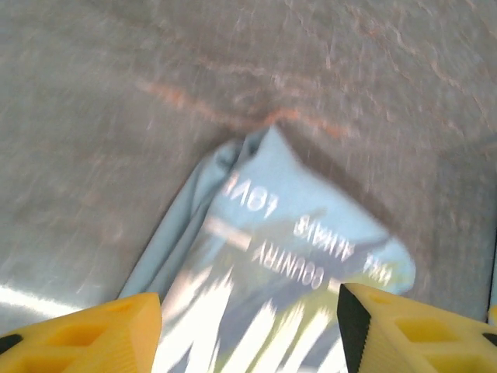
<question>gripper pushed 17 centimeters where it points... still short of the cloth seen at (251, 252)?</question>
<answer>no</answer>
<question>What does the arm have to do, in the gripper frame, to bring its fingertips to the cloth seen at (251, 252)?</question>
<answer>right 0.2 centimeters, down 6.1 centimeters, forward 10.1 centimeters</answer>
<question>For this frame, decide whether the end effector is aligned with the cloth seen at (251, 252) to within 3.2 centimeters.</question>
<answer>no</answer>
